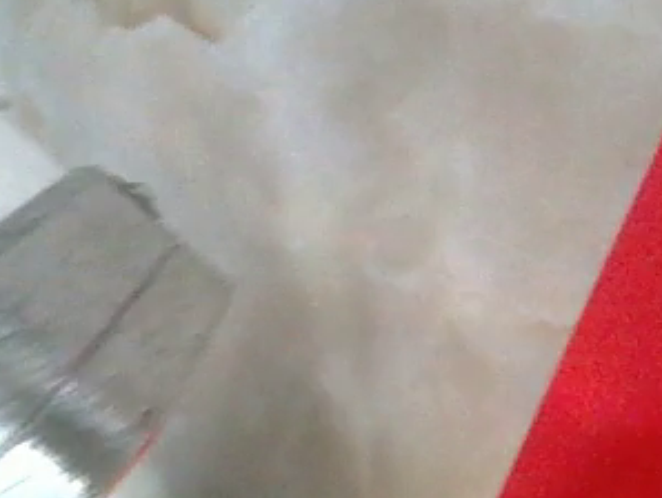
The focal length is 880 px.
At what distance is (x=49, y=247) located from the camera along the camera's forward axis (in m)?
0.089

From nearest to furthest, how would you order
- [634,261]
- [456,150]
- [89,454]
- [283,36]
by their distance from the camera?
[89,454]
[634,261]
[456,150]
[283,36]

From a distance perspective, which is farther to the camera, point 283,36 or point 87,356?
point 283,36

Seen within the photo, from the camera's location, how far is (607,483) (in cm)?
10.7

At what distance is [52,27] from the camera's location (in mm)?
203

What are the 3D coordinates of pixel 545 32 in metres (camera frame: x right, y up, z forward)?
(0.028, 0.028, 0.116)

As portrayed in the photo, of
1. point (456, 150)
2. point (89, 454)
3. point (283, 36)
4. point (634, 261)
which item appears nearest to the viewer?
point (89, 454)

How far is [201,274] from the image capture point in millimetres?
105

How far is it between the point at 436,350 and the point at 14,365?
0.225ft

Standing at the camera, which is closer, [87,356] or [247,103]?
[87,356]

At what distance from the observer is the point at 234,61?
160 millimetres

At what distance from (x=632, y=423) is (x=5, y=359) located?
0.072 m

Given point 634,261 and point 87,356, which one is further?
point 634,261

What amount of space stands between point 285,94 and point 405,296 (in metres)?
0.041

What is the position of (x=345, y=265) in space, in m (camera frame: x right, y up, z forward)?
(0.003, -0.003, 0.144)

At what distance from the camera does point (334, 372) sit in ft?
0.484

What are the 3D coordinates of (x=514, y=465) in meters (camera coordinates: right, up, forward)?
(0.026, -0.031, 0.121)

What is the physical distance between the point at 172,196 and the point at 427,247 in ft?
0.211

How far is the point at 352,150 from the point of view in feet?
0.465

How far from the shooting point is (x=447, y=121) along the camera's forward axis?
0.420ft

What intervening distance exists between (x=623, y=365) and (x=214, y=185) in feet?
0.288

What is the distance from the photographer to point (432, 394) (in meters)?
0.133
